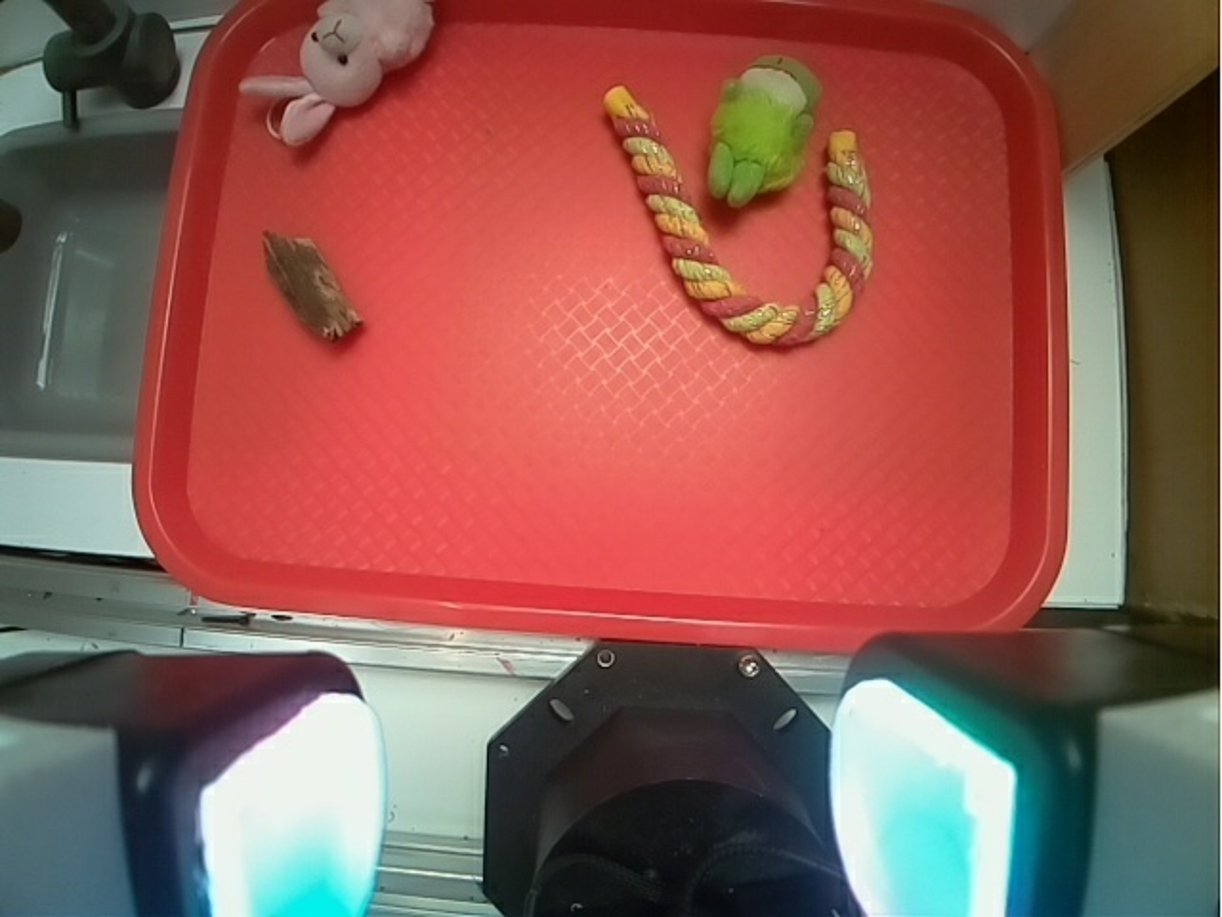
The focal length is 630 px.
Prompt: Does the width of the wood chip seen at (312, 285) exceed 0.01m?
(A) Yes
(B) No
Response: A

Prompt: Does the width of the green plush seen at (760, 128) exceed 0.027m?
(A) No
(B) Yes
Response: B

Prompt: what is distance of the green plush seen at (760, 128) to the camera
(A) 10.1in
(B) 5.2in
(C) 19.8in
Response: A

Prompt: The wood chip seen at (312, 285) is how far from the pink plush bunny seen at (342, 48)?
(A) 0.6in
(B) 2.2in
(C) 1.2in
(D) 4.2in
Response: D

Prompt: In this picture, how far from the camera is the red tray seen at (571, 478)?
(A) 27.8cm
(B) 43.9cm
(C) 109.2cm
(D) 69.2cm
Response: A

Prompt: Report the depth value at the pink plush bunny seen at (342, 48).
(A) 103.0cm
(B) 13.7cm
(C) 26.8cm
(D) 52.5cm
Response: C

